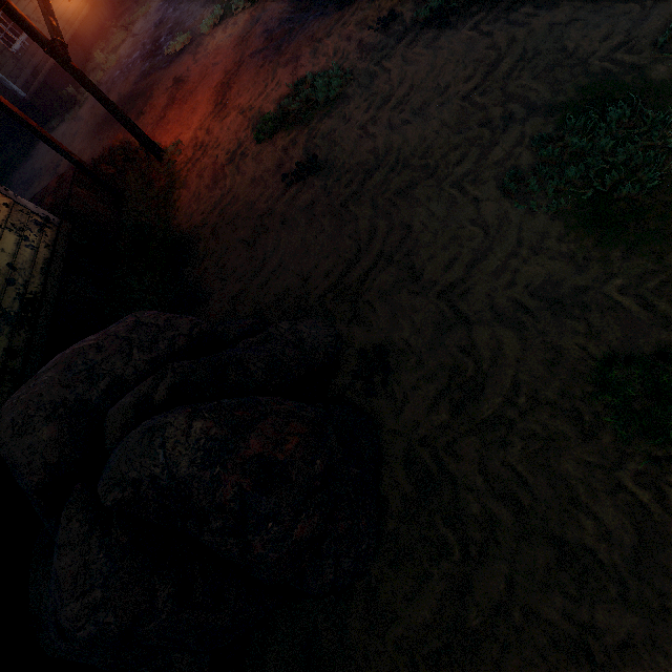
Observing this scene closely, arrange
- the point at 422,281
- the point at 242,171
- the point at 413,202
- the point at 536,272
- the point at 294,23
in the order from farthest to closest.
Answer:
the point at 294,23 > the point at 242,171 > the point at 413,202 > the point at 422,281 > the point at 536,272

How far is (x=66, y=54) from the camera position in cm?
565

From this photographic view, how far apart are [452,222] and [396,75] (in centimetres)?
300

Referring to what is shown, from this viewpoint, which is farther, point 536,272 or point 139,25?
point 139,25

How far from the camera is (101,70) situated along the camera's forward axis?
13.3 metres

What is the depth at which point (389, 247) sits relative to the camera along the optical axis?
3811mm

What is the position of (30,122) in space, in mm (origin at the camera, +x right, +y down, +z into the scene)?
(-5344, -3744, 5887)

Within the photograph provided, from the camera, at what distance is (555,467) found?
2.41 metres

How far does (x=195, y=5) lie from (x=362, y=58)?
9.81m

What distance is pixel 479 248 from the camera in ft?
11.0

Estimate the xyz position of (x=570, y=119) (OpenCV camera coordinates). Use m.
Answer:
(2.41, -2.23, 3.45)

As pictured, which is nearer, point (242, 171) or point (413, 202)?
point (413, 202)

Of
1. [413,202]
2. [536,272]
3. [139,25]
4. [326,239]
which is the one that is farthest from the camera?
[139,25]

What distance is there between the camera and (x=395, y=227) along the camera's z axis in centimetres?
388

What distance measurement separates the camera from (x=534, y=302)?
2.90 meters

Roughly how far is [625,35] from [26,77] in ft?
60.5

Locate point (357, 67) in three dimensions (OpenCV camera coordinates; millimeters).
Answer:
(355, -4419, 5535)

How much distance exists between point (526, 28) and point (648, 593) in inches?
231

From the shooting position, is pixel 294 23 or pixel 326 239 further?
pixel 294 23

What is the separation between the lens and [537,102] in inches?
146

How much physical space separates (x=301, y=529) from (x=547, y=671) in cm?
170

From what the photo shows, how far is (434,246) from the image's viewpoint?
3551 mm

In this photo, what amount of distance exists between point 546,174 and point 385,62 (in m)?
3.48
